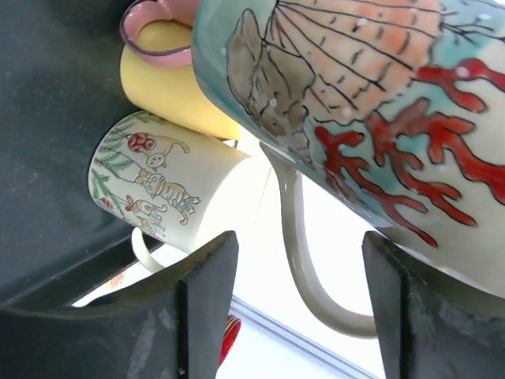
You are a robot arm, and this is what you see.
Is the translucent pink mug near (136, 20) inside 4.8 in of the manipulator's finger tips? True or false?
false
